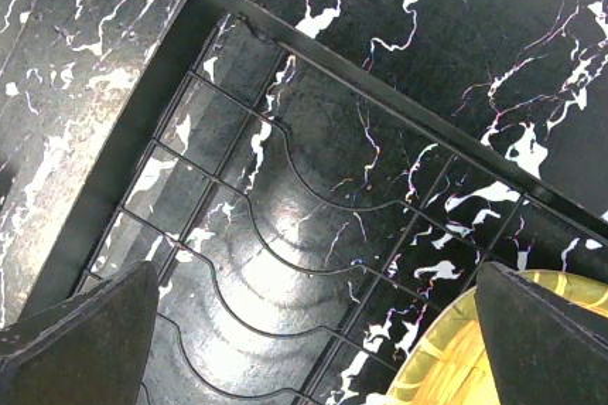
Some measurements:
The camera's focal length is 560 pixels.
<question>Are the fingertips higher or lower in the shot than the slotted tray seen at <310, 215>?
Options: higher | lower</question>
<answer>lower</answer>
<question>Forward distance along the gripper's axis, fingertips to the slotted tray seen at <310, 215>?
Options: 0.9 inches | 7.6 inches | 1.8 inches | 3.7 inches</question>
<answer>3.7 inches</answer>
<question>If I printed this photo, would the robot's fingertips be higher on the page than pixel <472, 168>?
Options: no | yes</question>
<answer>no</answer>
